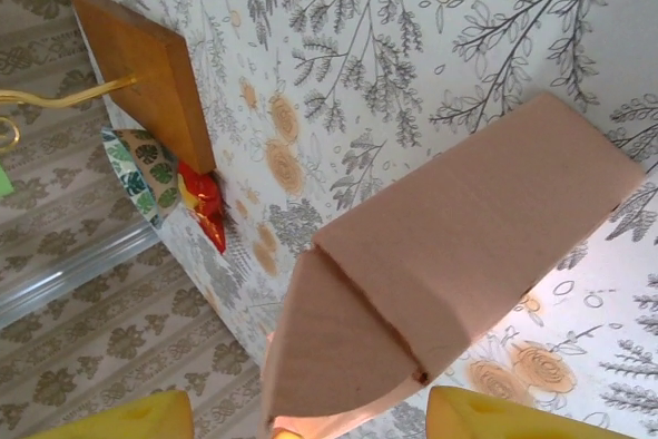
side-to-side offset of the paper box near (357, 334) from fingertips
1.1cm right.
State the up/down offset of the paper box near (357, 334) from the gripper's pointing line in the tool frame.
1.1cm up.
I need the approach-axis distance from the fingertips to the paper box near (357, 334).
1.2cm.
